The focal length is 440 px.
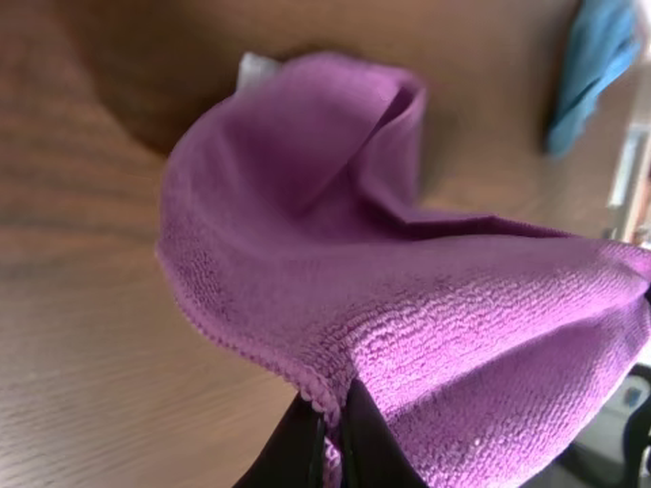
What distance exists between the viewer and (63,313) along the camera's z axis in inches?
6.86

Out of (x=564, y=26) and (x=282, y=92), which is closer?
(x=282, y=92)

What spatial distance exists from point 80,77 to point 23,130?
0.090 feet

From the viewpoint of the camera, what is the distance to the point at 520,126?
462mm

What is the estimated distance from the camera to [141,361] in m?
0.204

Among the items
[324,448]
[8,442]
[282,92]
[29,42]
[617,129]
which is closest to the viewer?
[324,448]

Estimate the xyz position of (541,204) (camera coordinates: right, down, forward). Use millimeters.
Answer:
(282, -52, 570)

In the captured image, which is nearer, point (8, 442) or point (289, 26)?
point (8, 442)

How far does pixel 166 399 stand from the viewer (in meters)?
0.219

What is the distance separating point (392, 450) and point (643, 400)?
2096mm

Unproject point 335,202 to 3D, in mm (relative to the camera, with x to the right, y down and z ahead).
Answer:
(6, -24, 258)

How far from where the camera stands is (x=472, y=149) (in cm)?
39.4

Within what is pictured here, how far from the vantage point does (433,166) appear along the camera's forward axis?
352 mm

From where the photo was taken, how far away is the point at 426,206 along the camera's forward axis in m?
0.358

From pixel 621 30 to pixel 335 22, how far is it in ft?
1.425

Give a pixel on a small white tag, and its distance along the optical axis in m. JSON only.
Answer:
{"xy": [254, 68], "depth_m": 0.212}

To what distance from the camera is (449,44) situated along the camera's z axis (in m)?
0.330
